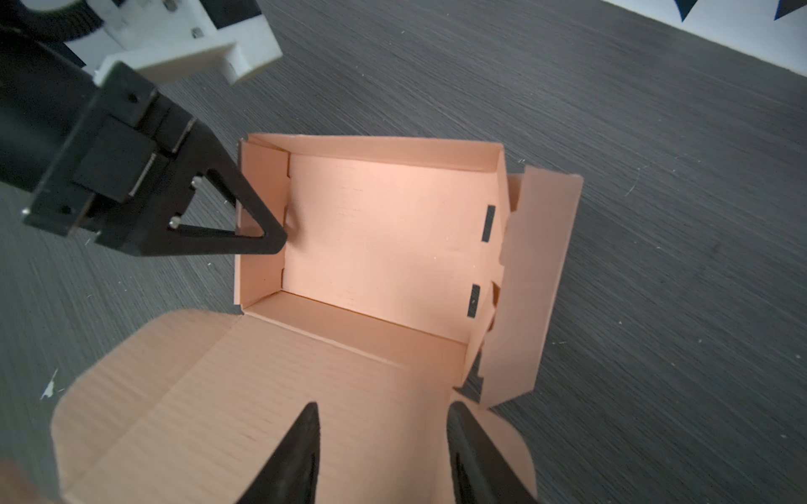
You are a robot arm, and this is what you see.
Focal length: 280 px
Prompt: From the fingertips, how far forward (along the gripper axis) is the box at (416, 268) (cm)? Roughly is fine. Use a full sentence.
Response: The forward distance from the fingertips along the gripper's pointing direction to the box is 10 centimeters.

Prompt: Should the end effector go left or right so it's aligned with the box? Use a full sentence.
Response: Aligning the TCP with the box requires a shift to the right.

